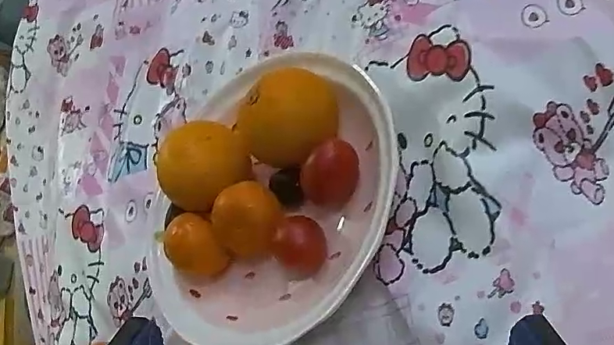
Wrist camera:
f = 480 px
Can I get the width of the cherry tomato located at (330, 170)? Somewhere near 3.1 cm.
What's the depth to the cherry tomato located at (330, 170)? It's roughly 26.4 cm from the lens.
